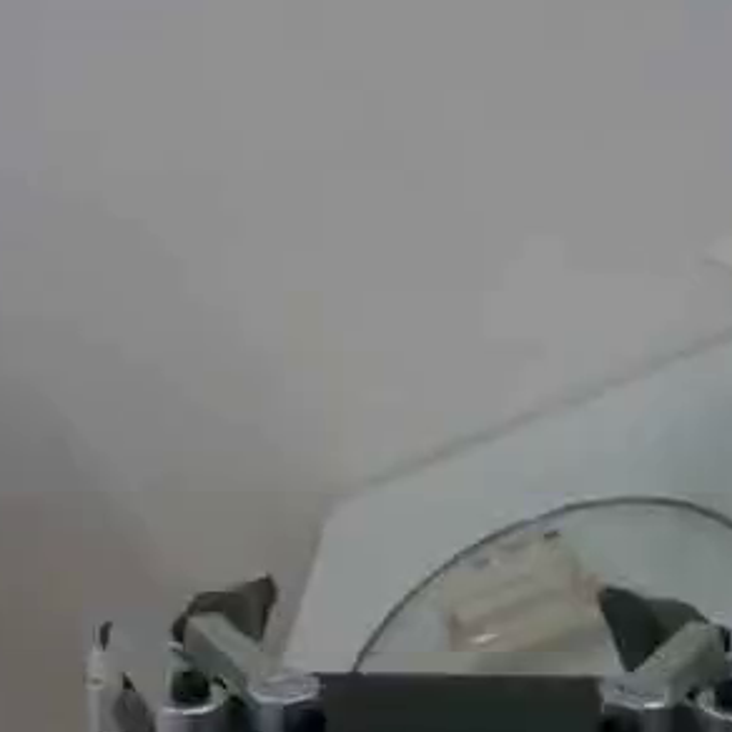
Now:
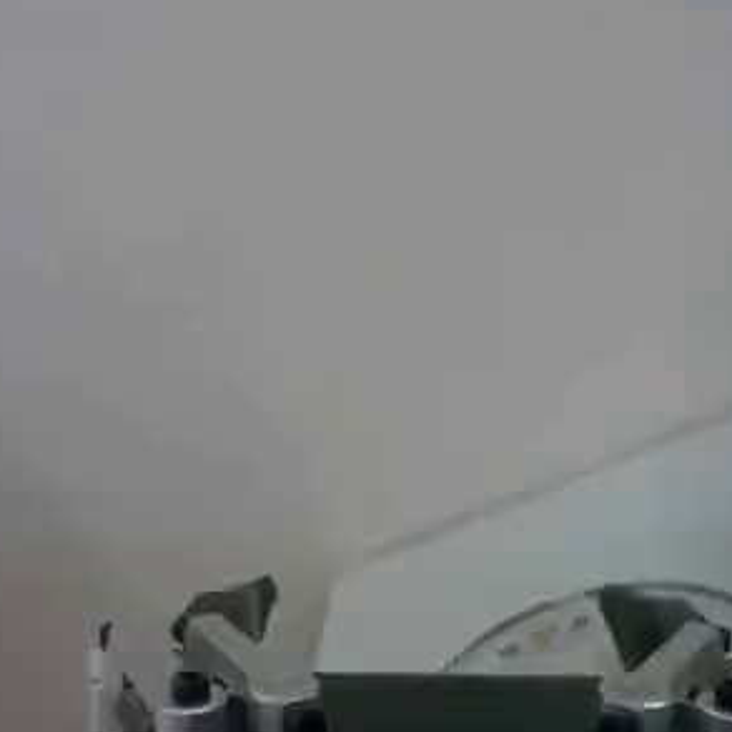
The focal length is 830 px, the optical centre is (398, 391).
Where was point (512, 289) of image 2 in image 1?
[498, 216]
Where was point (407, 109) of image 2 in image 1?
[391, 35]
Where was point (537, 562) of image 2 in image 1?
[521, 483]
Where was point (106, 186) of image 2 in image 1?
[101, 119]
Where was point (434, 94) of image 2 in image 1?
[417, 19]
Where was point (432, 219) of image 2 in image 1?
[418, 146]
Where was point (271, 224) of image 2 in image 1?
[261, 154]
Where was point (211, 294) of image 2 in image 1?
[205, 225]
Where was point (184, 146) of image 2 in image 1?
[174, 77]
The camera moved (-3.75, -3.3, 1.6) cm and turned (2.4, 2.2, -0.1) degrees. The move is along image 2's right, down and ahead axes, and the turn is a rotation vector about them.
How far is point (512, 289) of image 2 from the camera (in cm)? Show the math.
Same point in image 1: (498, 216)
Lens distortion: small
Without the rotation = (498, 216) rotated by (-2.4, -2.2, 0.1) degrees = (465, 253)
Disparity in x = 465 - 512 = -47 px
Pixels from centre = 465 - 398 = 67 px
Depth = (focal length × move right - pixels from centre × move ahead) / disparity = (830 × (-3.75) - 67 × 1.6) / (-47) = (-3112.5 - 107.2) / (-47) = -3219.7 / (-47) = 68.5 cm
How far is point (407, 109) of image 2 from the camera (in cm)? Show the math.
Same point in image 1: (391, 35)
Lens distortion: small
Without the rotation = (391, 35) rotated by (-2.4, -2.2, 0.1) degrees = (360, 75)
Disparity in x = 360 - 407 = -47 px
Pixels from centre = 360 - 398 = -38 px
Depth = (focal length × move right - pixels from centre × move ahead) / disparity = (830 × (-3.75) - (-38) × 1.6) / (-47) = (-3112.5 - (-60.8)) / (-47) = -3051.7 / (-47) = 64.9 cm
